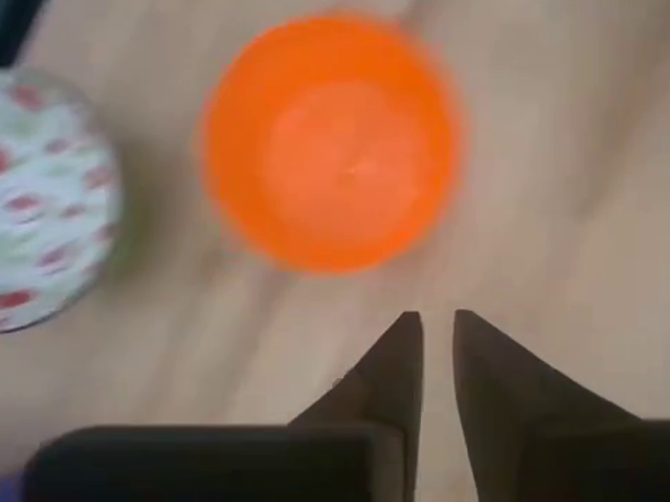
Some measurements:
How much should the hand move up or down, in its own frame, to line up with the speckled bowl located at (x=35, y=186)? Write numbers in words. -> Up by one centimetre.
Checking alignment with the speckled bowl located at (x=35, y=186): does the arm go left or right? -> Left.
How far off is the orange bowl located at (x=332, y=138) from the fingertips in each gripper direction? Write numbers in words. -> Left by four centimetres; up by three centimetres; forward by fifteen centimetres.
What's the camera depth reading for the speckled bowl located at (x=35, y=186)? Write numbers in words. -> Twenty-one centimetres.
